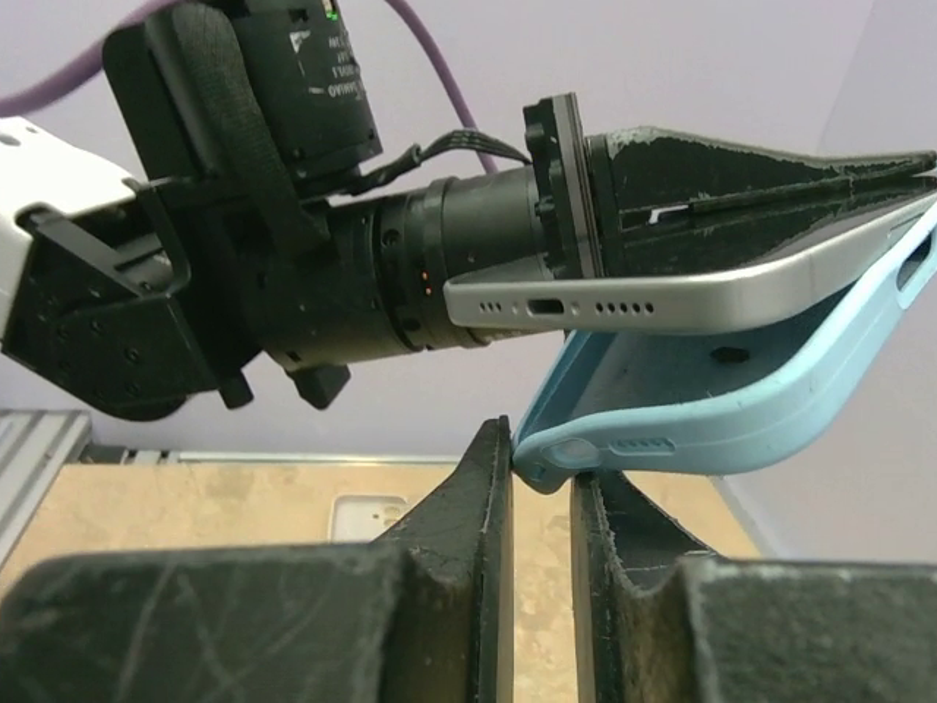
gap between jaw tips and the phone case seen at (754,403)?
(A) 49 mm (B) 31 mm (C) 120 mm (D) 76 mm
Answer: D
